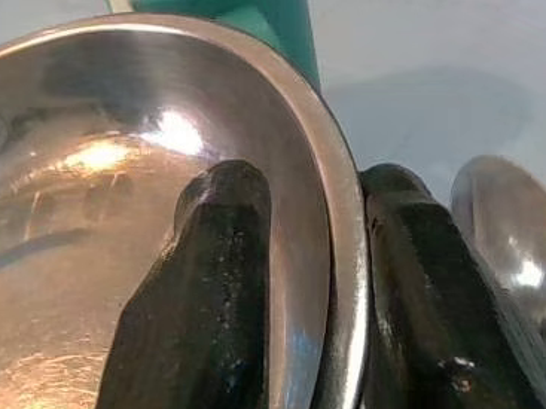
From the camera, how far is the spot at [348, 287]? around 7.7 centimeters
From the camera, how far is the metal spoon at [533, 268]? around 17.9 centimeters
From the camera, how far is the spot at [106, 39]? around 15.0 centimeters
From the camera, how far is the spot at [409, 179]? around 9.9 centimeters
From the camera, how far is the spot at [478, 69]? around 30.8 centimeters
